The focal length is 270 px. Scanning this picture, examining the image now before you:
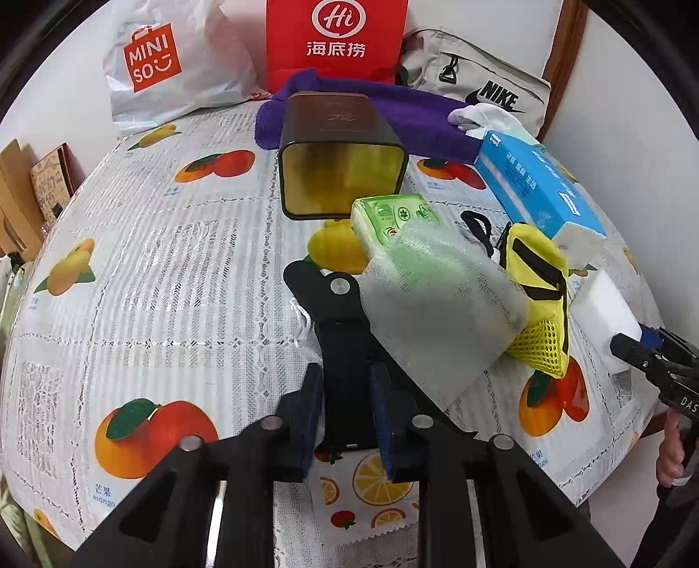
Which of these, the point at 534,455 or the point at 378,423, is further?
the point at 534,455

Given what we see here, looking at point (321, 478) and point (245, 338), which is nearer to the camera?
point (321, 478)

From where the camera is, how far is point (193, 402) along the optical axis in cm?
11.1

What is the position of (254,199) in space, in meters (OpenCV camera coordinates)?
(-0.071, -0.081, 0.190)

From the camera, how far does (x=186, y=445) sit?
0.06m

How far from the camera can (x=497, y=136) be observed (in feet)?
0.70

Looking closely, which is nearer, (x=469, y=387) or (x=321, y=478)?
(x=321, y=478)

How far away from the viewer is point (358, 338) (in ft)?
0.43

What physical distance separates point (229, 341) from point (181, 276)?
0.06 meters

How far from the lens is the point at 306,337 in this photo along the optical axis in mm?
136

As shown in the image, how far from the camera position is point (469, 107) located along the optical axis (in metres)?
0.28

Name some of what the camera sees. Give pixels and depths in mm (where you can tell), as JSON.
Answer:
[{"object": "dark tin", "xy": [340, 144], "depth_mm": 136}, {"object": "yellow bag", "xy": [542, 271], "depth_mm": 160}, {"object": "white mesh pouch", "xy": [436, 314]}, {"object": "green packet", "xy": [393, 216], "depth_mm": 158}, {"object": "black clip", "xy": [340, 333], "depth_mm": 131}, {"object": "table", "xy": [183, 271], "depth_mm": 149}]

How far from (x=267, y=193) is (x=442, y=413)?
0.640ft

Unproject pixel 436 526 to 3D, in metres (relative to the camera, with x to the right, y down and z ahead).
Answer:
(0.020, 0.048, 0.040)

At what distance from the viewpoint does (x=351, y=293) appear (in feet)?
0.47

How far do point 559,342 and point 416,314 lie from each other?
3.71 inches

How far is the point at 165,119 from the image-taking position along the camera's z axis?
0.27 m

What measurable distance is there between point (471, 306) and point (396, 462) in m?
0.09
